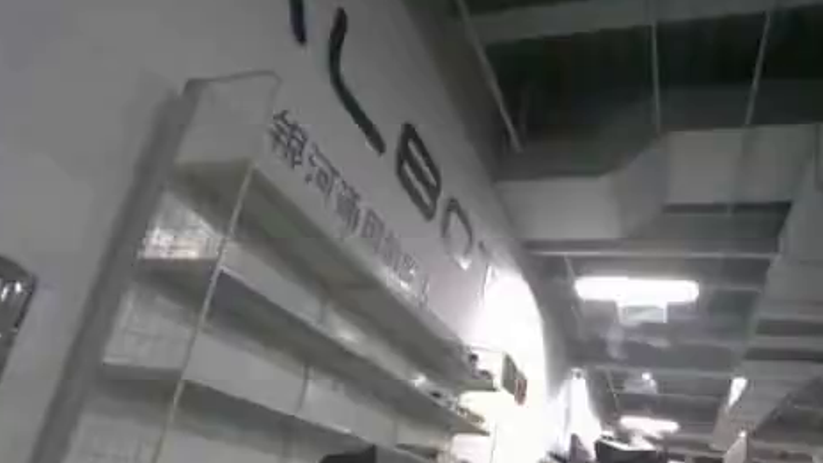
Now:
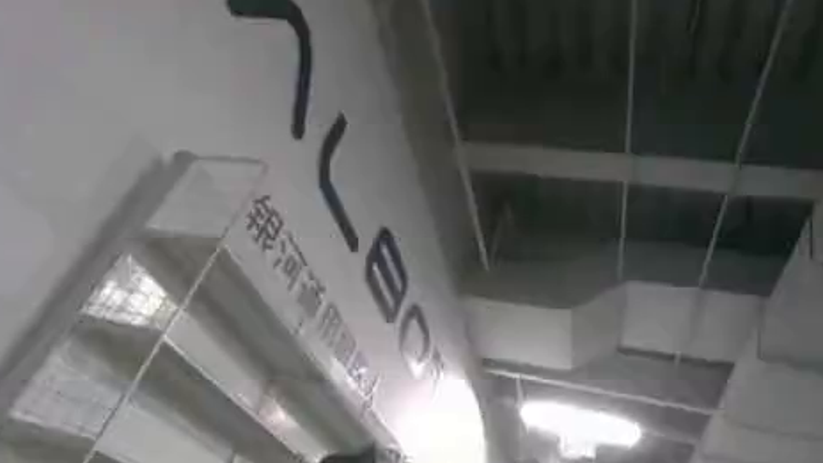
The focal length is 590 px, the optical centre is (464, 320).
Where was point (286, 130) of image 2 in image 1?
[289, 35]
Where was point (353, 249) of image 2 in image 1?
[381, 151]
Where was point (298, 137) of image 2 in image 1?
[303, 41]
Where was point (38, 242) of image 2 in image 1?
[81, 195]
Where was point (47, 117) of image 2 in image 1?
[54, 67]
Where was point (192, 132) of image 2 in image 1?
[196, 55]
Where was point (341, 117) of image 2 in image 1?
[341, 12]
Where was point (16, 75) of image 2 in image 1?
[12, 26]
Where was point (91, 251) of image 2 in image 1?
[131, 195]
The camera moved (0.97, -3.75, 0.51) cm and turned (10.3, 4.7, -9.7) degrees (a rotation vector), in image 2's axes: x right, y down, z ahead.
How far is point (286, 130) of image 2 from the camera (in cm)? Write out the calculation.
Match in image 1: (289, 35)
Lens distortion: small
Corrected for the turn = (289, 35) rotated by (-10.3, -4.7, 9.7) degrees = (290, 124)
Shift in y = 124 - 130 = -6 px, too small to triangulate
Estimated depth: about 261.7 cm
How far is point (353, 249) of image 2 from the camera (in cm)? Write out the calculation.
Match in image 1: (381, 151)
Lens distortion: small
Corrected for the turn = (381, 151) rotated by (-10.3, -4.7, 9.7) degrees = (355, 244)
Shift in y = 244 - 249 = -5 px, too small to triangulate
Estimated depth: about 345.4 cm
